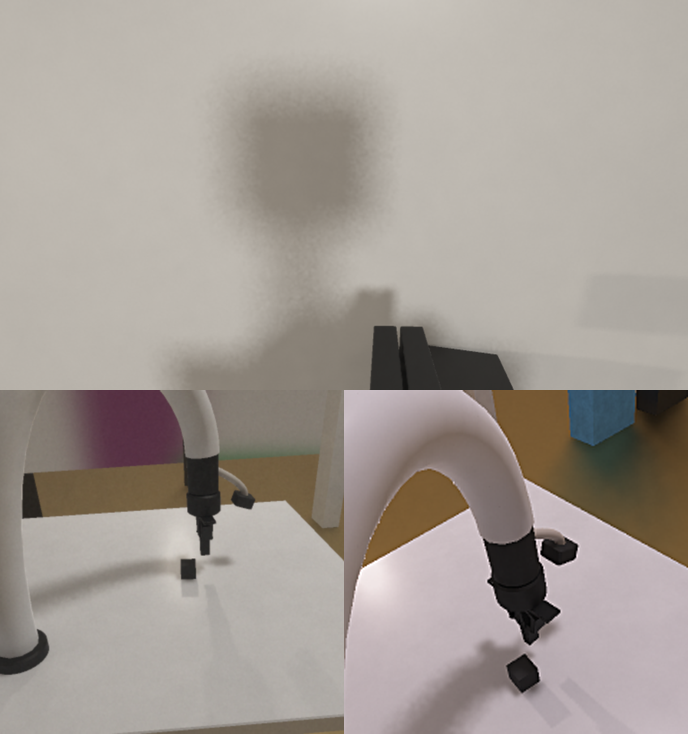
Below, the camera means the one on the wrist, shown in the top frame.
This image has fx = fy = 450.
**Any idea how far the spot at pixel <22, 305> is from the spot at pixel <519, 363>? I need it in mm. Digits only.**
169

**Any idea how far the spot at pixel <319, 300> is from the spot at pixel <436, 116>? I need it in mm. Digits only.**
70

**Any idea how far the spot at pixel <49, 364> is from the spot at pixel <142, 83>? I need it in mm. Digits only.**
107

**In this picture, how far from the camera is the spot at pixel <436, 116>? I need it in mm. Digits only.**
128

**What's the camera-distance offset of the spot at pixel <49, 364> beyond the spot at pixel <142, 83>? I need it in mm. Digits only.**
32

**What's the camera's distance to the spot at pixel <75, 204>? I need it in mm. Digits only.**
138

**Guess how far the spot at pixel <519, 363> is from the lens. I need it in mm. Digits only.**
156

